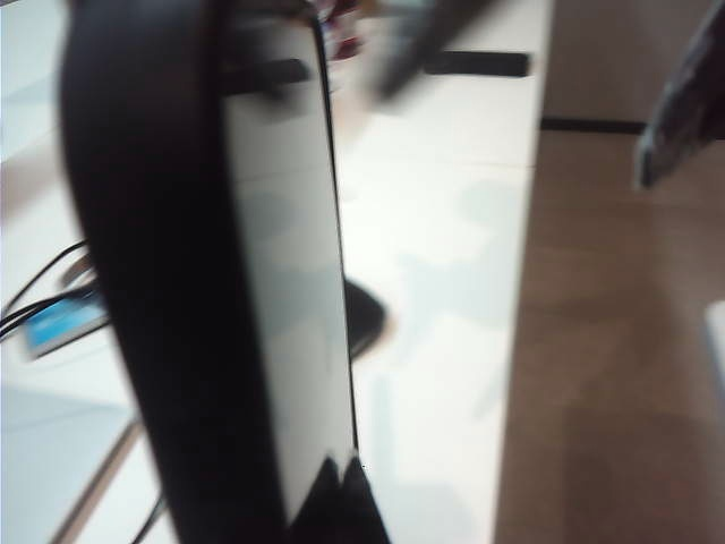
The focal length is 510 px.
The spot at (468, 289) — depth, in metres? 0.479
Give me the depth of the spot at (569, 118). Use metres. 2.148
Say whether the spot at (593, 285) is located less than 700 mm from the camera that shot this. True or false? false
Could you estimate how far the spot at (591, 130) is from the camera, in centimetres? 213.7
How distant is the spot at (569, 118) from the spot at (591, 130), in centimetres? 10.5
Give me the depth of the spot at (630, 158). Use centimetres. 199.4
